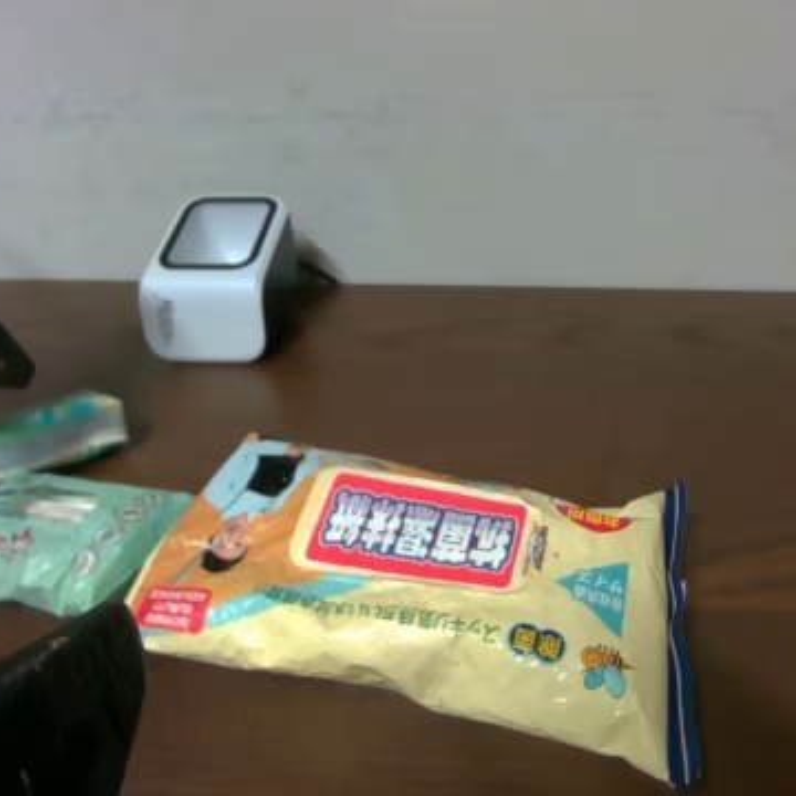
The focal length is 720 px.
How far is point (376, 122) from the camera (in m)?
0.541
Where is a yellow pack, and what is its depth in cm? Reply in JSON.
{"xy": [350, 567], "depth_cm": 27.1}
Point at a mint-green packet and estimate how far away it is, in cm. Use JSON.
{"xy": [45, 542], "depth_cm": 30.4}
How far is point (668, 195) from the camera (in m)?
0.550
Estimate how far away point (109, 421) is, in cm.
40.6
